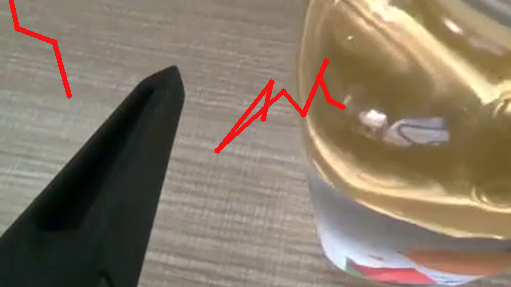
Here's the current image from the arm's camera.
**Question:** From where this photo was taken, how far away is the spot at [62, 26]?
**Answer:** 261 millimeters

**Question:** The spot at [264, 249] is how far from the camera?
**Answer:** 197 millimeters

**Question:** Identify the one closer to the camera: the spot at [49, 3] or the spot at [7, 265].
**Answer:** the spot at [7, 265]

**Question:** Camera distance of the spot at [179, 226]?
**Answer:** 207 millimeters

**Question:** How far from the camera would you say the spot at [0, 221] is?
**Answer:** 219 millimeters

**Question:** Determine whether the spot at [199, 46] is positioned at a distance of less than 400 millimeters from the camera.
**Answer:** yes

